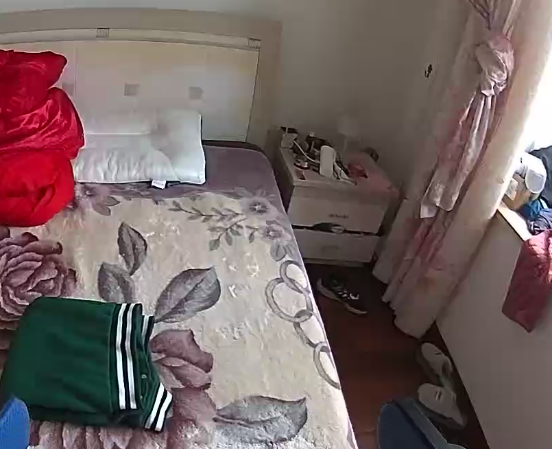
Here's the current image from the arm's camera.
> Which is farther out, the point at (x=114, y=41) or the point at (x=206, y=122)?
the point at (x=206, y=122)
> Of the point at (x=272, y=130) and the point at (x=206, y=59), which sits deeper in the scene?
the point at (x=272, y=130)
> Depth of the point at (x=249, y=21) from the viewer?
around 1.82 m
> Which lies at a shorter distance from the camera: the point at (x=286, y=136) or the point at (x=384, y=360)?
the point at (x=384, y=360)
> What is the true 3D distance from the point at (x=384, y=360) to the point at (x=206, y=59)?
around 1.62 m
